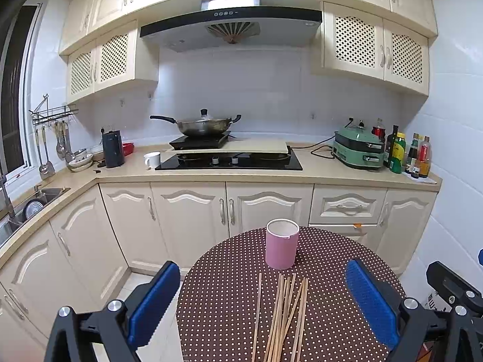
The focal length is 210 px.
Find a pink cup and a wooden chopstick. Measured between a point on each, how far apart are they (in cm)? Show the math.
Pink cup: pixel (279, 242), depth ≈ 47.0 cm
Wooden chopstick: pixel (260, 272), depth ≈ 49.8 cm
Gap in the image plane ≈ 9.4 cm
Depth gap = 49.8 − 47.0 = 2.8 cm
Straight-line distance = √(gap in the image plane² + depth gap²) = √(9.4² + 2.8²) = 9.8 cm
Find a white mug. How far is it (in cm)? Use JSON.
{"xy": [152, 160], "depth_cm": 95.1}
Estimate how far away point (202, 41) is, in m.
0.941
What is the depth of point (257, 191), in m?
0.928
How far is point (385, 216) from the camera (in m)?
0.976
